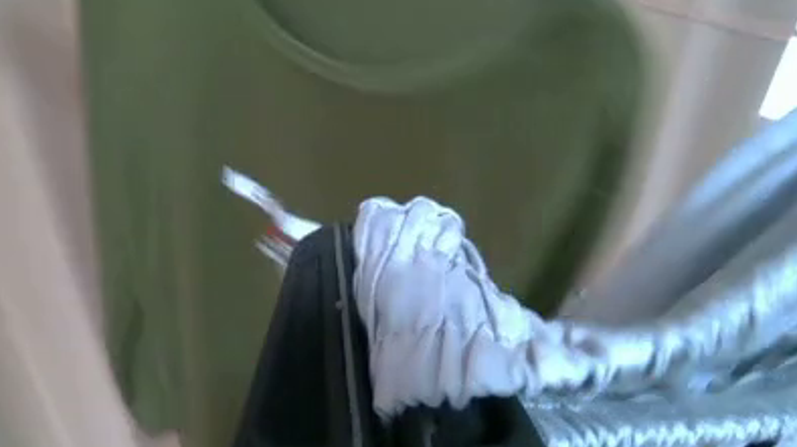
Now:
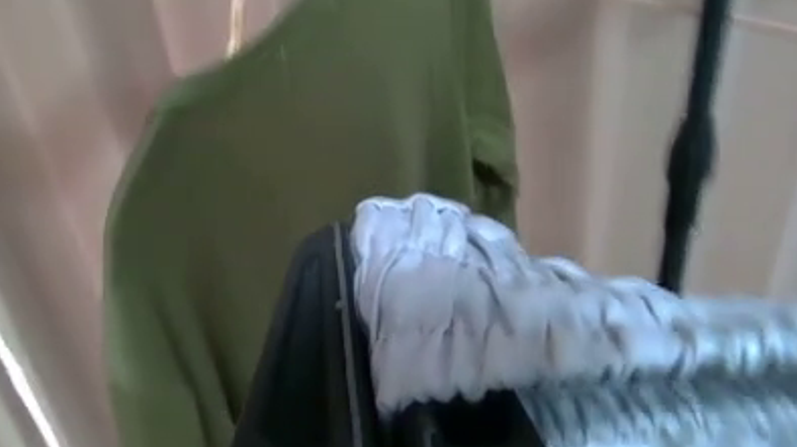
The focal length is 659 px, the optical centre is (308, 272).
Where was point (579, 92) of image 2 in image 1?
hidden
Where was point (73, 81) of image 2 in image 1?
out of view
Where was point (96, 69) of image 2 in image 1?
out of view
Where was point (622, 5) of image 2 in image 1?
out of view
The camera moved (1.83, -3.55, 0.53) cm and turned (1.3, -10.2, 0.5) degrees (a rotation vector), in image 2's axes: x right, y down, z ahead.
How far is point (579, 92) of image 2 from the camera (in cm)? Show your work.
Match in image 1: hidden, so can't triangulate
Depth: about 71.7 cm
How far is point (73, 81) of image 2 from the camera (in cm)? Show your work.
Match in image 1: out of view, so can't triangulate
Depth: about 57.9 cm
